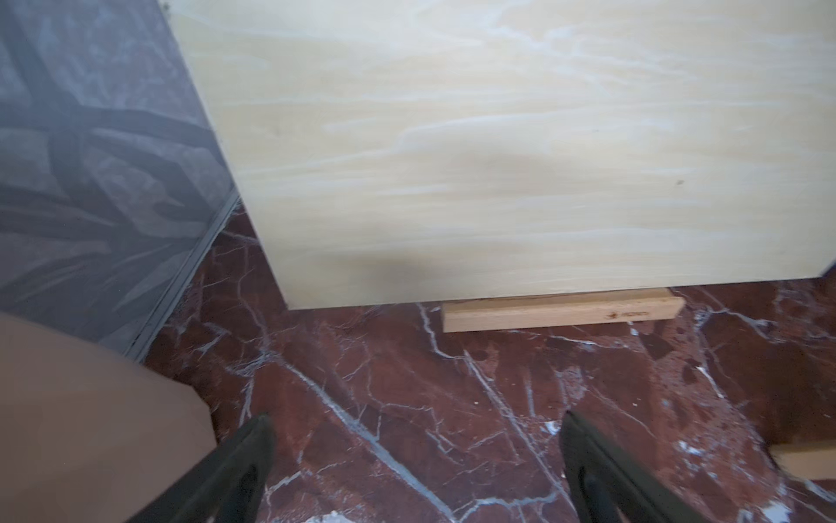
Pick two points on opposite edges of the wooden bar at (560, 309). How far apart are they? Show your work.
Real span ~ 19.4 cm
Endpoints: (442, 317), (684, 302)
Span in pixels = sqrt((684 - 442)**2 + (317 - 302)**2) = 242 px
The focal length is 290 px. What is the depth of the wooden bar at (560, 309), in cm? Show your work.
Depth = focal length * real span / span in pixels = 290 * 19.4 / 242 = 23.2 cm
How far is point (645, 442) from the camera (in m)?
0.25
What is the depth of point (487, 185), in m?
0.18
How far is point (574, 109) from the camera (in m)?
0.16
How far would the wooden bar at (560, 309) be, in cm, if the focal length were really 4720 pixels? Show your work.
Depth = focal length * real span / span in pixels = 4720 * 19.4 / 242 = 378.4 cm
